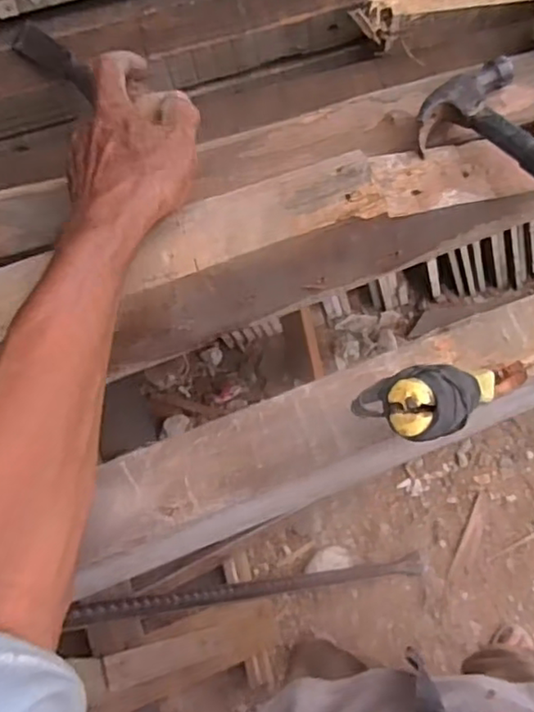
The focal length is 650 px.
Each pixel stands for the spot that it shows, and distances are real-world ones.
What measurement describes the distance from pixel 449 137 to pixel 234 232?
219 millimetres

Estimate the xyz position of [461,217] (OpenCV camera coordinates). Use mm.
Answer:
(167, -117, 527)

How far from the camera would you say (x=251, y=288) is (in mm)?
525

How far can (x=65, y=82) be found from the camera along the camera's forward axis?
0.591 meters

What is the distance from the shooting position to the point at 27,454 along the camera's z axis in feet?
1.157

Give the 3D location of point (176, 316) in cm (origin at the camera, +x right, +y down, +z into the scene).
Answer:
(-6.3, -3.1, 52.3)

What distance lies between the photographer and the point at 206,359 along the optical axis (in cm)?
149.4

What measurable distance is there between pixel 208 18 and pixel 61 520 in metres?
0.469

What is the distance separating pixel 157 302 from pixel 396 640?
0.977 m

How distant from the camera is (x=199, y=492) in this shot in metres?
0.423

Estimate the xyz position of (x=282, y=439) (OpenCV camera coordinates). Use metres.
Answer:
(0.014, 0.054, 0.427)

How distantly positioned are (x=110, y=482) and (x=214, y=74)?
1.302ft

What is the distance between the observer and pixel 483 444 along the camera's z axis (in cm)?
135.4

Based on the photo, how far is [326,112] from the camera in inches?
21.94

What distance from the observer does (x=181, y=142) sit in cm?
46.1

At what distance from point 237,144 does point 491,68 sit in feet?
0.730

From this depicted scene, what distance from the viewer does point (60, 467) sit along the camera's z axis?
36.2 cm
